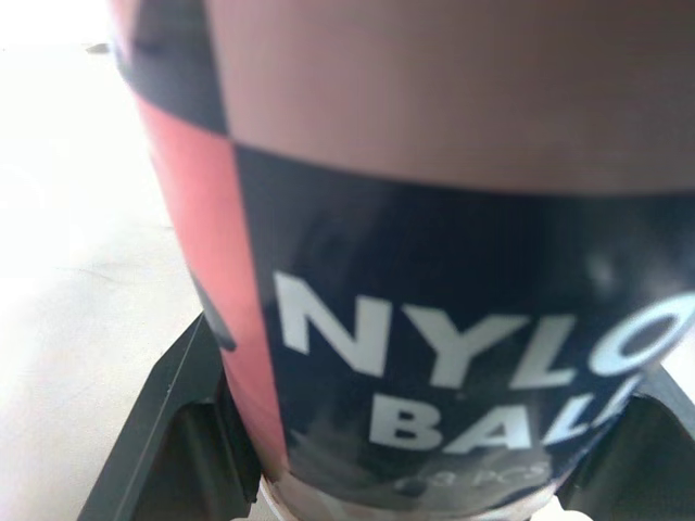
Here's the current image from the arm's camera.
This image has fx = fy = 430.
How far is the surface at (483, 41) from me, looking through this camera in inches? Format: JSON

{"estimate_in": 1.2}

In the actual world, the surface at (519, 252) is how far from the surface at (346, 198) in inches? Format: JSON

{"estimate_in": 0.6}

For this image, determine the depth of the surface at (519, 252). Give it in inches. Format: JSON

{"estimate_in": 1.5}

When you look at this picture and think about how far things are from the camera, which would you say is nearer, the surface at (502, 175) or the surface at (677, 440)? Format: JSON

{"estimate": "surface at (502, 175)"}

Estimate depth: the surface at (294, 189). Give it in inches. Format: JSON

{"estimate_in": 1.6}

